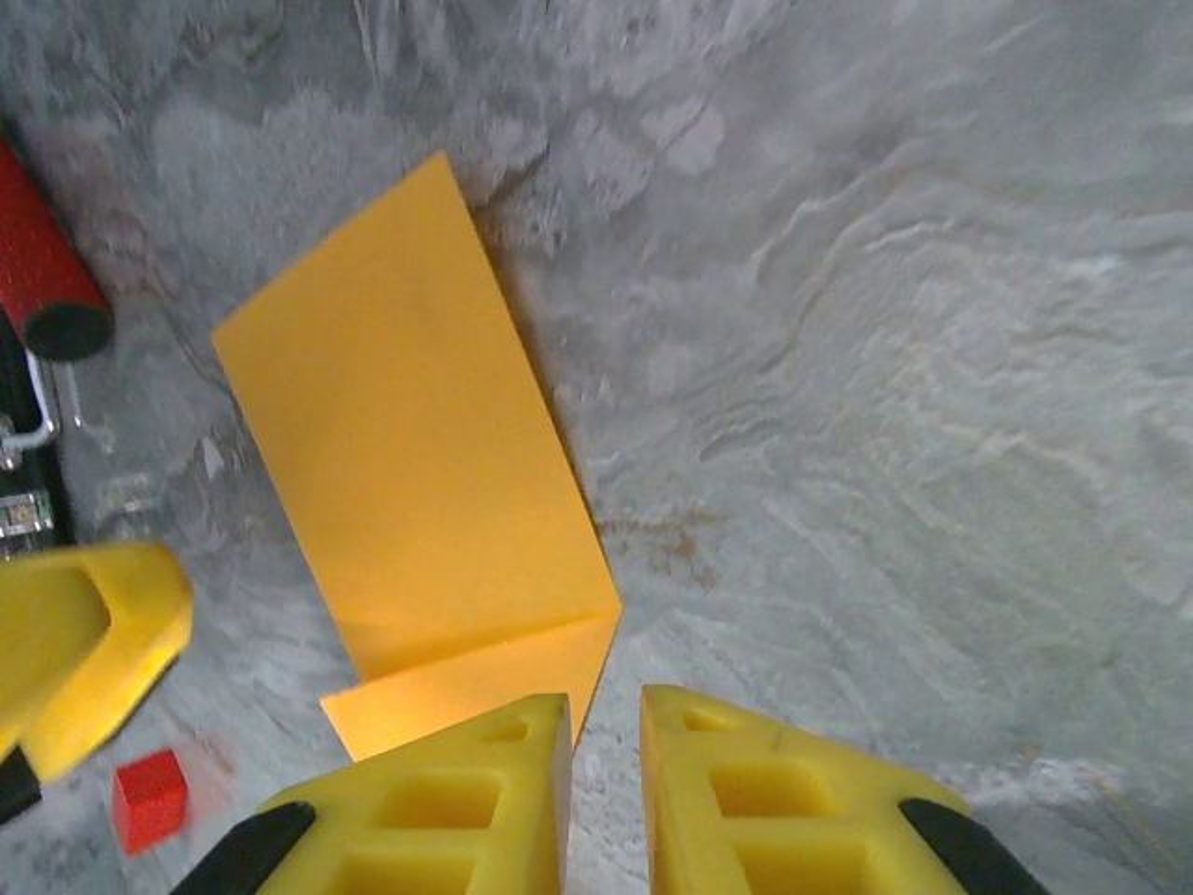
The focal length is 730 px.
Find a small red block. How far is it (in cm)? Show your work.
Pixel: (151, 800)
Edge pixels: (115, 816), (187, 787)
Apparent size = √((187 - 115)² + (816 - 787)²) = 78 px
Real size ≈ 4.2 cm
Depth = focal length × real size / apparent size = 730 × 4.2 / 78 = 39.3 cm
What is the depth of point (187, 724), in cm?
40.1
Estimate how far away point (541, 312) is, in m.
0.15
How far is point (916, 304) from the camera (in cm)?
9.9
